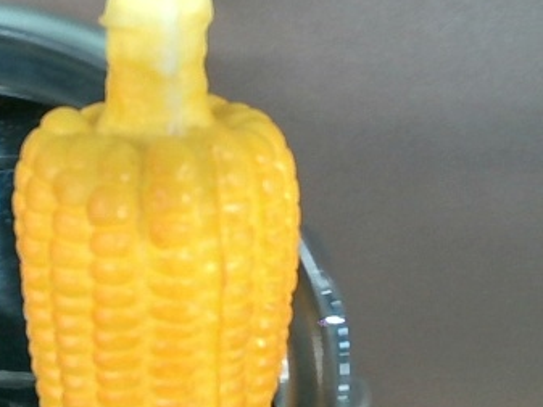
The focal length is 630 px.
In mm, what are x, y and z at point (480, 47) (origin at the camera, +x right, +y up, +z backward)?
(101, 76, -308)

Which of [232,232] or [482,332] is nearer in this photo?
[232,232]

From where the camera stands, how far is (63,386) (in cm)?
10.9

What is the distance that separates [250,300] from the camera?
0.353 feet

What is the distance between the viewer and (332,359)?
191 millimetres

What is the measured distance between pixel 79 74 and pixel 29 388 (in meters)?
0.189

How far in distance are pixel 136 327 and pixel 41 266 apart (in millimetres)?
19

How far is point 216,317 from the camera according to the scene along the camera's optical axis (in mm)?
104

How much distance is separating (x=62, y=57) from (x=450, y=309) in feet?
0.828

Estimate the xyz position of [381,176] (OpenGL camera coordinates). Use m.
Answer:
(0.054, 0.014, -0.317)

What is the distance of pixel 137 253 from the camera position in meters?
0.096

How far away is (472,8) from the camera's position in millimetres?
303

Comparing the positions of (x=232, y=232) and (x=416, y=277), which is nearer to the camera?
(x=232, y=232)

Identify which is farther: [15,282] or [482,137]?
[482,137]

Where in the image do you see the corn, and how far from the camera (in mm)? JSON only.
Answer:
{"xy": [160, 290], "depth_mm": 98}

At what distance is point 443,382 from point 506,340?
40 mm

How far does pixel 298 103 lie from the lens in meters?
0.303

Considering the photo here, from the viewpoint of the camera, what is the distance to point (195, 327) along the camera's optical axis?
10.2 centimetres
